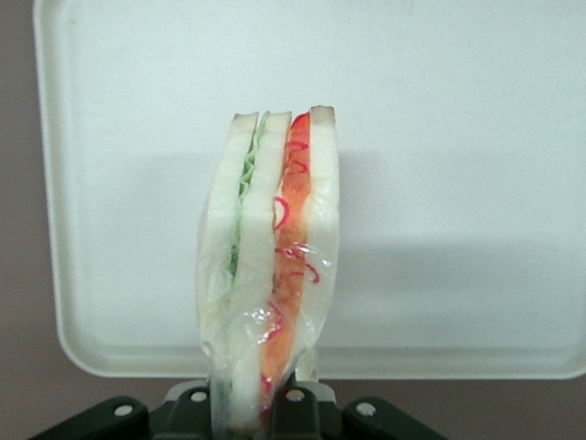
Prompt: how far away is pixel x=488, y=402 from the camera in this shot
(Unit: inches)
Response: 12.0

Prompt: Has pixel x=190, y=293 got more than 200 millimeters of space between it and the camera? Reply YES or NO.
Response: YES

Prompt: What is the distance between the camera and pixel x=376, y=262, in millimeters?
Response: 291

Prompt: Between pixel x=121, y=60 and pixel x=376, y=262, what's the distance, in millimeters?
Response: 214

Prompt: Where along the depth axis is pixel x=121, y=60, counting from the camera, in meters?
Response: 0.273

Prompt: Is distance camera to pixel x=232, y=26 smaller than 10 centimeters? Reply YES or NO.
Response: NO

